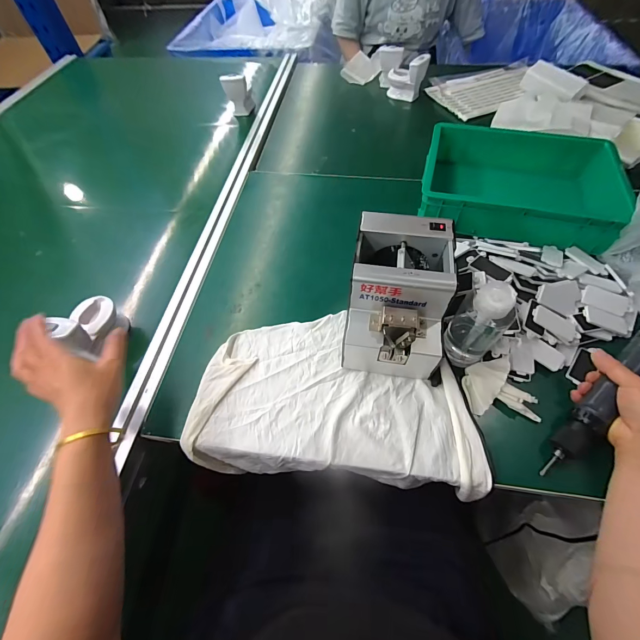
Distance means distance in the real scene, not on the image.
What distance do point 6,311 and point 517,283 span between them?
153.1 cm

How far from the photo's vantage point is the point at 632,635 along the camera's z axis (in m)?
0.284

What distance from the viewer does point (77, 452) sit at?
33.2 centimetres

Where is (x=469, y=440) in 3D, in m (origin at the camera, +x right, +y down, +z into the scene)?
(0.192, 0.154, 0.407)

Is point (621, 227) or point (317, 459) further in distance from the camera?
point (621, 227)

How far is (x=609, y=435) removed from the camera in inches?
14.85

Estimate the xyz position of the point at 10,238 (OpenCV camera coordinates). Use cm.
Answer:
(-101.8, -26.9, 104.4)

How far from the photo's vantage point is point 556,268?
1.689 feet

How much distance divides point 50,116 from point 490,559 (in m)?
1.973

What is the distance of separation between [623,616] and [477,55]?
5.778 feet

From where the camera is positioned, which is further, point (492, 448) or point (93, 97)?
point (93, 97)

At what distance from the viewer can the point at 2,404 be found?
113.1cm

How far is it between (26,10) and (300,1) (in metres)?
1.103

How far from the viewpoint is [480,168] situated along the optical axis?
0.693 meters

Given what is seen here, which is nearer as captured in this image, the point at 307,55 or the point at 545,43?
the point at 307,55

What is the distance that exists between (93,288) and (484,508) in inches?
71.33

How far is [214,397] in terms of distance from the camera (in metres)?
0.449

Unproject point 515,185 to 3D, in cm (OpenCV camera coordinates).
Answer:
(42.6, -29.4, 69.3)

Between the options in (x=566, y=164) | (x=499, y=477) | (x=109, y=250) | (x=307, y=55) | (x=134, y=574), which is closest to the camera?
(x=499, y=477)

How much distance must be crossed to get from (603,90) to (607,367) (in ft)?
2.628

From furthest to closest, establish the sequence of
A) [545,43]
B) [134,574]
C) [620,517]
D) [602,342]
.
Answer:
[545,43], [134,574], [602,342], [620,517]

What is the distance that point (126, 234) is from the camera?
1.737 metres

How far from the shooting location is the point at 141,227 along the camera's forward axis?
1.791 metres
